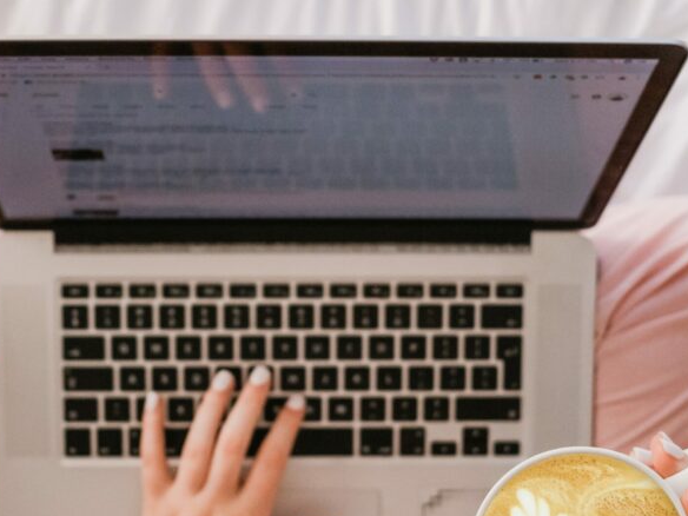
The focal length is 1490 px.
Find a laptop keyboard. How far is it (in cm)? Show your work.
Pixel: (306, 350)
Endpoints: (63, 354), (522, 368)
Apparent size = sqrt((522 - 63)^2 + (368 - 354)^2) = 459 px
Physical size: about 26.3 cm
Distance from the camera = focal length * physical size / apparent size = 1490 * 26.3 / 459 = 85.4 cm
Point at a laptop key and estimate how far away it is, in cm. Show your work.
Pixel: (487, 408)
Endpoints: (455, 409), (520, 408)
Apparent size = sqrt((520 - 455)^2 + (409 - 408)^2) = 65 px
Physical size: about 3.7 cm
Distance from the camera = focal length * physical size / apparent size = 1490 * 3.7 / 65 = 84.8 cm
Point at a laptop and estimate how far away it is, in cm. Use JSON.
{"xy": [292, 280], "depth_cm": 84.6}
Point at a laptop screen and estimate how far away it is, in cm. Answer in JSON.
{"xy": [290, 132], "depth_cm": 79.4}
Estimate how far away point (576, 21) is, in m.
0.946
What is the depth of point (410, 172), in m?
0.821
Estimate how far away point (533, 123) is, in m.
0.788
